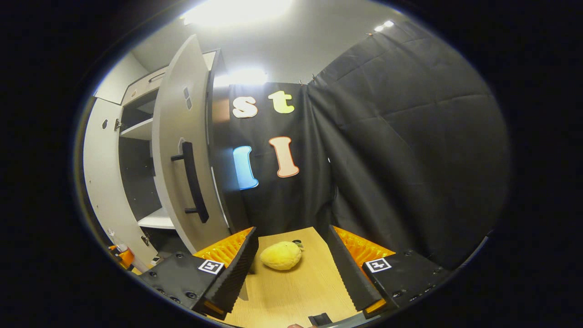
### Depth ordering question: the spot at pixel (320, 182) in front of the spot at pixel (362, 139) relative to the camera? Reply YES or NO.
NO

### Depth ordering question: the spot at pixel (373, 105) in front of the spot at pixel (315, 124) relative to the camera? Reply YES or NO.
YES

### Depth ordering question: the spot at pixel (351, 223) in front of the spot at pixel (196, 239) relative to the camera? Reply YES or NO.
NO

